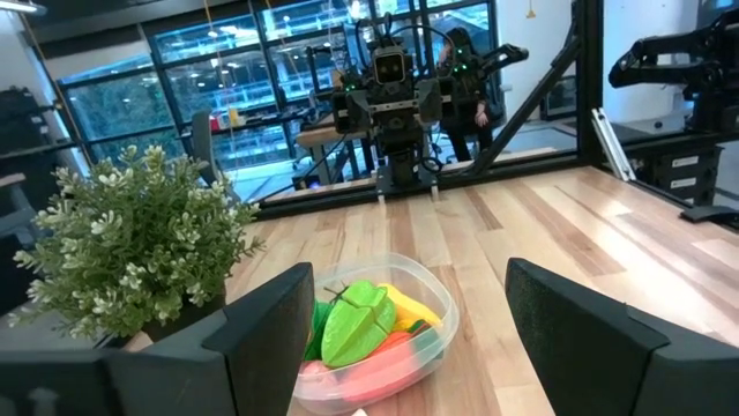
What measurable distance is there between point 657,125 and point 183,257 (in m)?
4.691

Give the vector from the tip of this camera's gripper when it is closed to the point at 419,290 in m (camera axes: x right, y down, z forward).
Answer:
(0.038, 0.062, 0.279)

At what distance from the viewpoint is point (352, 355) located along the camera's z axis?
29.0 centimetres

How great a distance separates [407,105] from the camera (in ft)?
1.866

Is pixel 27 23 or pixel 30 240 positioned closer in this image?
pixel 30 240

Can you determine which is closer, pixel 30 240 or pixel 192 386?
pixel 192 386

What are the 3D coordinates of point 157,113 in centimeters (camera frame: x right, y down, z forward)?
(-234.7, -106.9, 404.1)

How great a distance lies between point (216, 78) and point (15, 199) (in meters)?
2.052

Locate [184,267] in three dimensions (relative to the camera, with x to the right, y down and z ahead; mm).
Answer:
(-152, 45, 299)

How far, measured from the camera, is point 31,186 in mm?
3272

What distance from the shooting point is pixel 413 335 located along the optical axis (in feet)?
1.018

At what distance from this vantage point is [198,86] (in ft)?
13.015

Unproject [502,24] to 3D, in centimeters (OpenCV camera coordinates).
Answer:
(135.3, -195.3, 387.7)

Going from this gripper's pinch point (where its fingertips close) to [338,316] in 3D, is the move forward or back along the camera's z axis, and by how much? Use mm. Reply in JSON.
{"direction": "forward", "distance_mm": 195}

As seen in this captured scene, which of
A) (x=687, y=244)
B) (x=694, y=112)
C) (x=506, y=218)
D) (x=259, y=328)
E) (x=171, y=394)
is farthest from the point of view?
(x=694, y=112)

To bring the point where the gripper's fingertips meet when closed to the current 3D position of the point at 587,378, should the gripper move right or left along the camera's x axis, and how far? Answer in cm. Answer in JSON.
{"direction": "right", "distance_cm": 3.1}

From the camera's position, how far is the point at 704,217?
46.7 cm

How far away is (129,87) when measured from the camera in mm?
3974

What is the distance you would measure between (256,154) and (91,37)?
6.715 ft

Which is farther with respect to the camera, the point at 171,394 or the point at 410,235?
the point at 410,235

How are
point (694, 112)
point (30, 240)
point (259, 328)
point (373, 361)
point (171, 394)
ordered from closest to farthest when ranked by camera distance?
point (171, 394) < point (259, 328) < point (373, 361) < point (694, 112) < point (30, 240)

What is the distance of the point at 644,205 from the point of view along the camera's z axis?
541 millimetres

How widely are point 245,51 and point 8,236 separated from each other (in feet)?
8.433

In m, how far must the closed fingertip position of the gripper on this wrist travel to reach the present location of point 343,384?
0.209

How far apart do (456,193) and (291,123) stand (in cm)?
359.5

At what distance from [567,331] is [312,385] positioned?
24.2 cm

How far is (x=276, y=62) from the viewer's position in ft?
12.824
